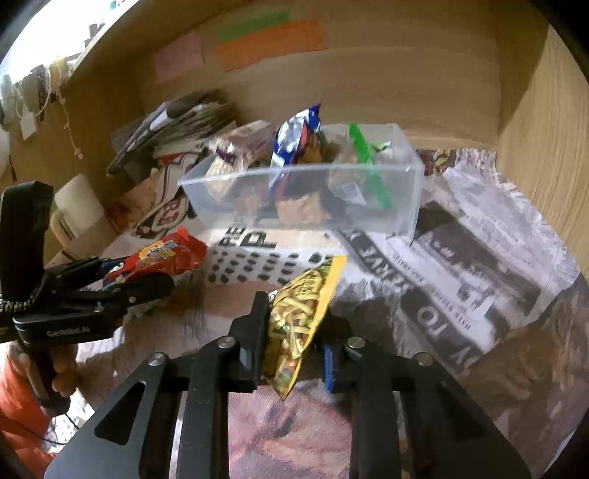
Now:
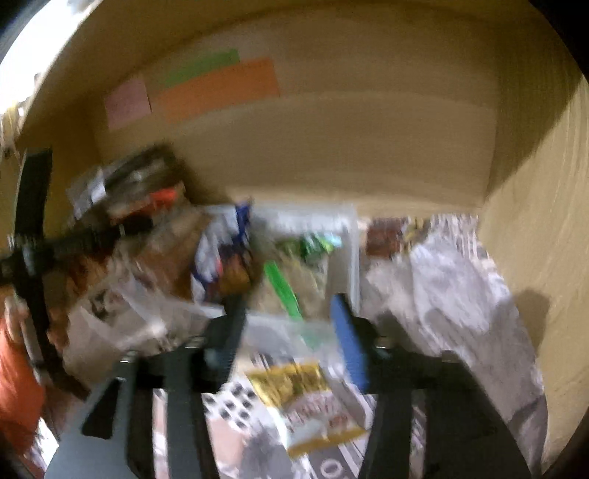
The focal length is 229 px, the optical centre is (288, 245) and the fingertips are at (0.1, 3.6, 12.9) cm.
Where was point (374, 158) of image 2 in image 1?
[405, 97]
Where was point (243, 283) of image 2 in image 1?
[316, 160]
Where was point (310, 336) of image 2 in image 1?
[383, 193]
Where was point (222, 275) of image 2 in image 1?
[302, 147]
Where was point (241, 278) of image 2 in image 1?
[315, 155]
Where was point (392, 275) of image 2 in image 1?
[432, 182]
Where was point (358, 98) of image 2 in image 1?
[390, 50]
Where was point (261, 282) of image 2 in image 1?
[334, 158]
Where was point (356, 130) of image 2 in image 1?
[389, 75]
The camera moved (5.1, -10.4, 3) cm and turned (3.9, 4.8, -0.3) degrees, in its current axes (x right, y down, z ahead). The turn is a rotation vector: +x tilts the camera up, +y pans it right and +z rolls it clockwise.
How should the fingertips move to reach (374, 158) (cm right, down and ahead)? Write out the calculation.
In image 1: (405, 97)
Lens distortion: too large to triangulate
Depth by eye ~ 28.3 cm
Right of the camera ~ 11.9 cm
Down from the camera ~ -11.9 cm
From the fingertips = (right, down, depth) - fingertips = (11.9, -11.9, 28.3) - (0.1, 3.6, 12.9) = (11.8, -15.5, 15.4) cm
If I closed now, would that point be between the fingertips? no
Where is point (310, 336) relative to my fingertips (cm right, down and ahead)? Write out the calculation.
In image 1: (383, 193)
Lens distortion: too large to triangulate
Depth by eye ~ 15.4 cm
Right of the camera ~ 1.6 cm
Down from the camera ~ 6.5 cm
From the fingertips = (right, down, depth) - fingertips = (1.6, 6.5, 15.4) - (0.1, 3.6, 12.9) = (1.5, 2.9, 2.5) cm
If I closed now, would that point be between the fingertips? no
